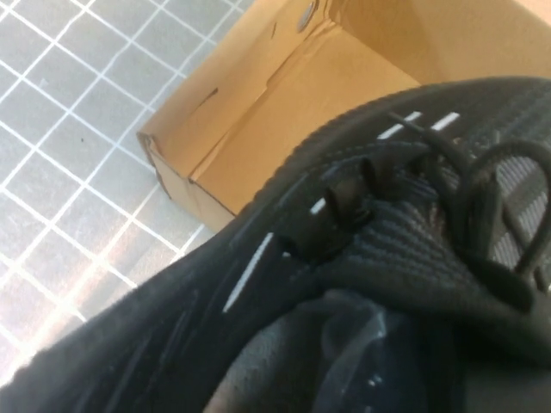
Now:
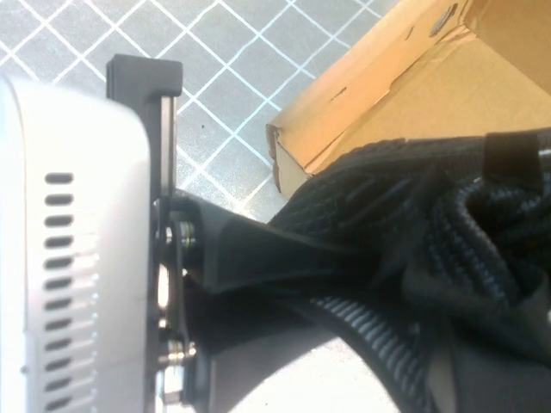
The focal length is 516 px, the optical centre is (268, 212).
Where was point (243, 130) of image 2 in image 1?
[125, 139]
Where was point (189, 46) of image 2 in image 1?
[59, 58]
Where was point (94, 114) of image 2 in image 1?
moved
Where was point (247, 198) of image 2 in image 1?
[138, 209]
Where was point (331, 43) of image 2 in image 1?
[205, 45]
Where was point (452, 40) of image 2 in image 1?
[320, 35]
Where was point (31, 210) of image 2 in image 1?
moved
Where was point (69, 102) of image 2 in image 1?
moved
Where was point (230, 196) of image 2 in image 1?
[119, 209]
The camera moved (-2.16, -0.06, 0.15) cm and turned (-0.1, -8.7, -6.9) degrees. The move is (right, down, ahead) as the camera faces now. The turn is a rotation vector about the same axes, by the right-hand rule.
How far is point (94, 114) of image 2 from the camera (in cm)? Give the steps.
In image 1: it moved, so can't triangulate
Depth ≈ 6.7 cm
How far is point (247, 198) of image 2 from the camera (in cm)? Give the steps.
In image 1: (138, 209)
Lens distortion: small
Corrected for the turn = (138, 209) rotated by (0.1, 8.7, 6.9) degrees = (220, 198)
Parallax in x = 220 - 247 = -27 px
Pixels from centre = 220 - 268 = -48 px
Depth = (focal length * move right - pixels from centre * move ahead) / parallax = (516 * (-2.16) - (-48) * 0.15) / (-27) = (-1114.56 - (-7.2)) / (-27) = -1107.36 / (-27) = 41.0 cm
